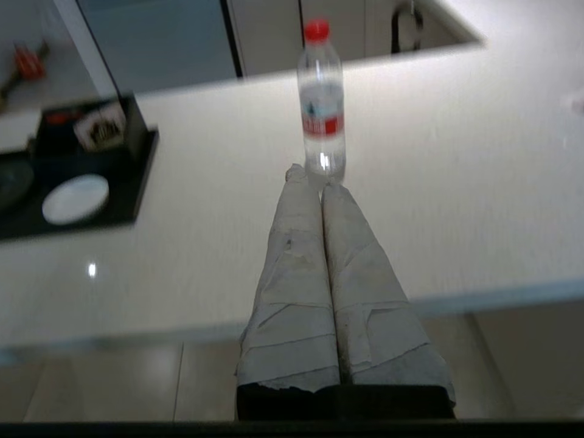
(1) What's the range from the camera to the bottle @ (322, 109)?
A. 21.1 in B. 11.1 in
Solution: A
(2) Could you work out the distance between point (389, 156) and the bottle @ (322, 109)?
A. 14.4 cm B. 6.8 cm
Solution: A
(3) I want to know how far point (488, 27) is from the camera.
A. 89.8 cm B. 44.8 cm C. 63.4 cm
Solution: A
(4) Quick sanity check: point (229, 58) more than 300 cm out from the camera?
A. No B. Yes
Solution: A
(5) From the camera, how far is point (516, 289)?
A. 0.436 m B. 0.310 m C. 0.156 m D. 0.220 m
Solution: A
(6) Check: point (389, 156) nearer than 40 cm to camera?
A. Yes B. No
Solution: B
